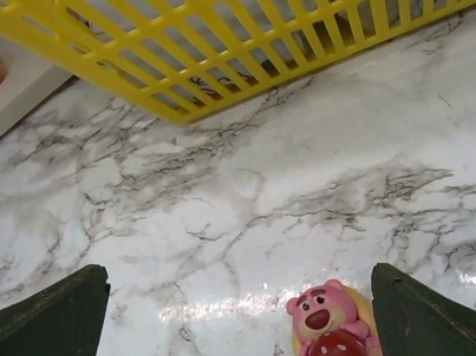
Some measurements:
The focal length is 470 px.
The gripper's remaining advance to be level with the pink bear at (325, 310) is 4 cm.
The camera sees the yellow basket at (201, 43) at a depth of 27 cm.
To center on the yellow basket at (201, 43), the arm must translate left.
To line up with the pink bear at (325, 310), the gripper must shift right.
